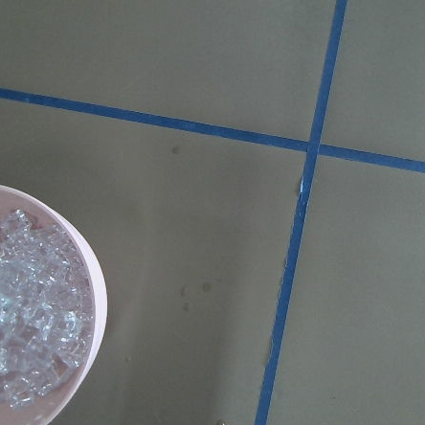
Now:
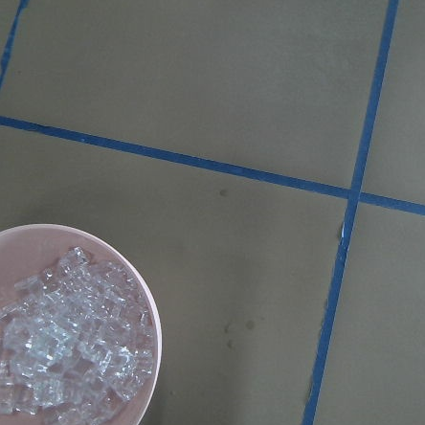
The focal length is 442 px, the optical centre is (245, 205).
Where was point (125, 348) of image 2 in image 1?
[71, 313]
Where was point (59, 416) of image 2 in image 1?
[5, 385]
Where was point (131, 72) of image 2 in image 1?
[76, 25]
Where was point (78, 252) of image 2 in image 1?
[20, 215]
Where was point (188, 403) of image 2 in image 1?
[144, 369]
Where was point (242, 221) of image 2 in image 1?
[196, 179]
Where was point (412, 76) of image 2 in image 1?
[373, 18]
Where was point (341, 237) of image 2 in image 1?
[300, 193]
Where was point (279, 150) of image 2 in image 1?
[234, 103]
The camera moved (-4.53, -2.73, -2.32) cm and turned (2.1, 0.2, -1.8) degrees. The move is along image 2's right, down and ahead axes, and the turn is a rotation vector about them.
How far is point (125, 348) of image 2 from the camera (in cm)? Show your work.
Same point in image 1: (71, 313)
Lens distortion: small
With the camera's turn undone = (71, 313) rotated by (-2.1, -0.2, 1.8) degrees = (64, 325)
Shift in x = 64 - 125 = -61 px
Pixels from centre = 64 - 245 = -181 px
Depth = (focal length × move right - pixels from centre × move ahead) / shift = (442 × (-4.53) - (-181) × (-2.32)) / (-61) = (-2002.26 - 419.92) / (-61) = -2422.18 / (-61) = 39.7 cm
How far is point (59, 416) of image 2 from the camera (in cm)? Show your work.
Same point in image 1: (5, 385)
Lens distortion: small
With the camera's turn undone = (5, 385) rotated by (-2.1, -0.2, 1.8) degrees = (-7, 397)
Shift in x = -7 - 59 = -66 px
Pixels from centre = -7 - 245 = -252 px
Depth = (focal length × move right - pixels from centre × move ahead) / shift = (442 × (-4.53) - (-252) × (-2.32)) / (-66) = (-2002.26 - 584.64) / (-66) = -2586.9 / (-66) = 39.2 cm
